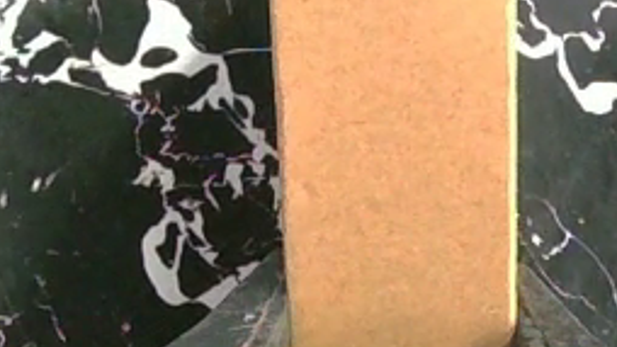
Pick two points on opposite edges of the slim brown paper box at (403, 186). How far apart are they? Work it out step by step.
Real size ≈ 2.7 cm
Opposite edges: (285, 186), (513, 186)
Apparent size = 513 - 285 = 228 px
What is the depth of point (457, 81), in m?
0.11
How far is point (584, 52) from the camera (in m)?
0.34
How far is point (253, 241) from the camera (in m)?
0.24
